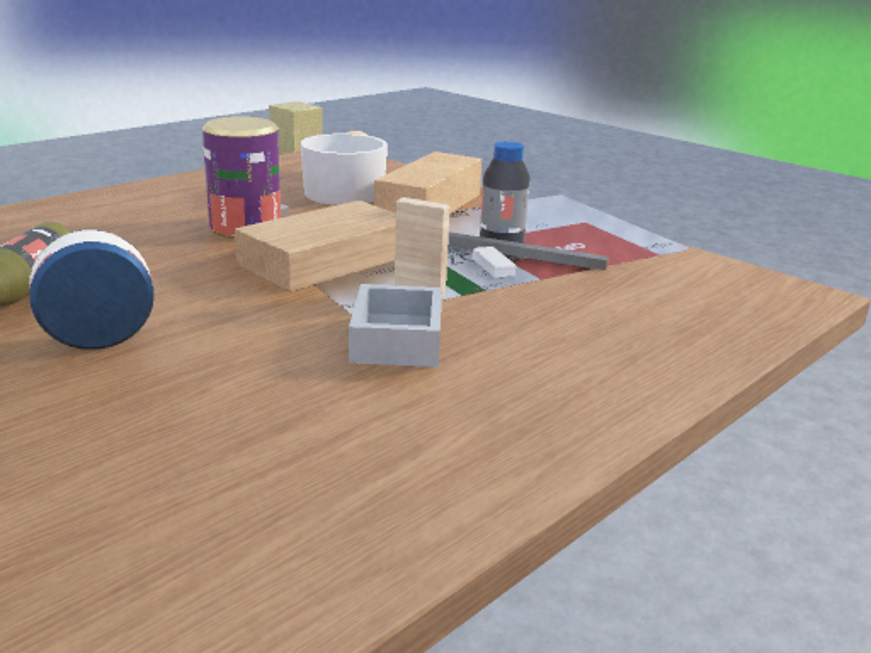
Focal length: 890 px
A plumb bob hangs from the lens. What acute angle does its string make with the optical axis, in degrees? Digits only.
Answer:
65
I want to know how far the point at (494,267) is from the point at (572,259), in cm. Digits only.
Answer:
9.0
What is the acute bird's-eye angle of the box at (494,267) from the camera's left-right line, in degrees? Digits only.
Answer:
69
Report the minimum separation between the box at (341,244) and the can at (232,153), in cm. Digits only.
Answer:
4.8
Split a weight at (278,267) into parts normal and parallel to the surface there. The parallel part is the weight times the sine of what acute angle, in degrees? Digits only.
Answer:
90
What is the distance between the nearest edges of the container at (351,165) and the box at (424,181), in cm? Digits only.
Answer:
2.9
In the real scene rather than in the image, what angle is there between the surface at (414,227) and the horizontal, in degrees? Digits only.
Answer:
90
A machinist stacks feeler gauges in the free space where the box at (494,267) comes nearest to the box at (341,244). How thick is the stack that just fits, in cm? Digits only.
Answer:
5.7
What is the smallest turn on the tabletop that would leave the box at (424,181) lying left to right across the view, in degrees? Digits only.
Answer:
65
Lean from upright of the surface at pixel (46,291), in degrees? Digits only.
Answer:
1
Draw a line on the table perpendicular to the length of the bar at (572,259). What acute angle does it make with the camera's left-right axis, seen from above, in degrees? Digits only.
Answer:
71
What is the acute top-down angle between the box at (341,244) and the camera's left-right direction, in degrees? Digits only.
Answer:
45
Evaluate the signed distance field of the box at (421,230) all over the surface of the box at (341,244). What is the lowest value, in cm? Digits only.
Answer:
5.3
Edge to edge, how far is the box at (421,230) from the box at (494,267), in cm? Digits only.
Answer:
6.5
